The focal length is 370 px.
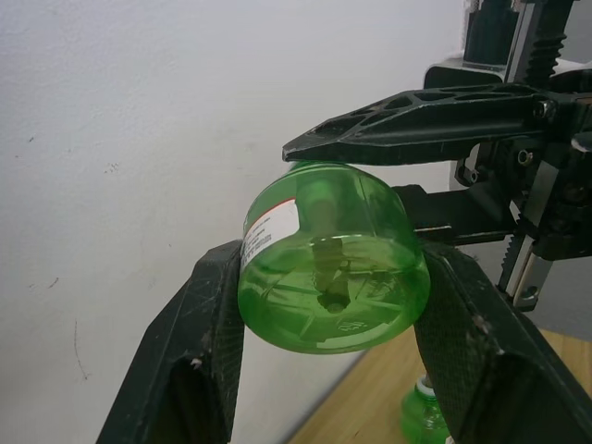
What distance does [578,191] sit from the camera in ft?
0.308

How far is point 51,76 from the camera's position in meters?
0.154

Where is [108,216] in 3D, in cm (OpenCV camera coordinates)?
(-9.1, -0.3, 18.0)

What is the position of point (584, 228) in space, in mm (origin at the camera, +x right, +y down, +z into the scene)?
(83, 1, 102)

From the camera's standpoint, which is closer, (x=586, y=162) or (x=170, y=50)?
(x=586, y=162)

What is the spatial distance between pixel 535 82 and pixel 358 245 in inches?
3.27

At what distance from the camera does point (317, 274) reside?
0.073 meters

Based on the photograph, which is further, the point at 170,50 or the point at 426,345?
the point at 170,50

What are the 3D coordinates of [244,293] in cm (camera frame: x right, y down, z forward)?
(-1.0, 1.5, 7.6)

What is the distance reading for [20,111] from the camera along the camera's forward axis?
0.147 m

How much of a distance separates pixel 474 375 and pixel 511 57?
9.7 centimetres

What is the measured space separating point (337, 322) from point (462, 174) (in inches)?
3.62

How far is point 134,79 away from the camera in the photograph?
18.3cm

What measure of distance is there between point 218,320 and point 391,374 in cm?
37.2

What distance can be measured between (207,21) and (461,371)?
0.731 ft

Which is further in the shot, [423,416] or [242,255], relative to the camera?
[423,416]

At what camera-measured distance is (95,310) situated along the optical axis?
0.178 meters

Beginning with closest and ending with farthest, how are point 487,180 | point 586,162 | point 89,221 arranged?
point 586,162, point 487,180, point 89,221

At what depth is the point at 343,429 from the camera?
321mm

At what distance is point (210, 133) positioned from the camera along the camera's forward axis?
0.730 feet

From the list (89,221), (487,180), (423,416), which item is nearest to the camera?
(487,180)

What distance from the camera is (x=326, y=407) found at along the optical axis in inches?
13.61

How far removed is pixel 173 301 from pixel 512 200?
10.7cm
